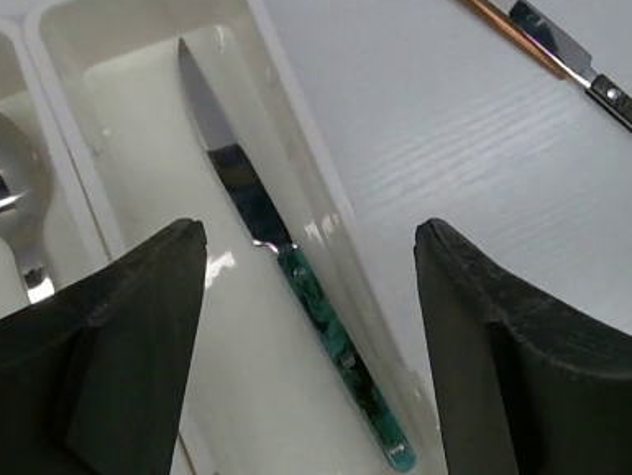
Q: Still short of the handle at [604, 89] after the jaws advance 10 inches straight ahead? True or false?
A: False
Q: How far is the knife at [544, 32] in front of your fingers, counting only the direction they point in inches?
A: 7.7
Q: Looking at the image, how far left or right of the fingertips is the handle at [604, 89] in inches? Count right as positive.
A: 6.1
Q: How far laterally do the gripper fingers have to travel to be aligned with the knife at [544, 32] in inches? Count right as positive.
A: 4.9
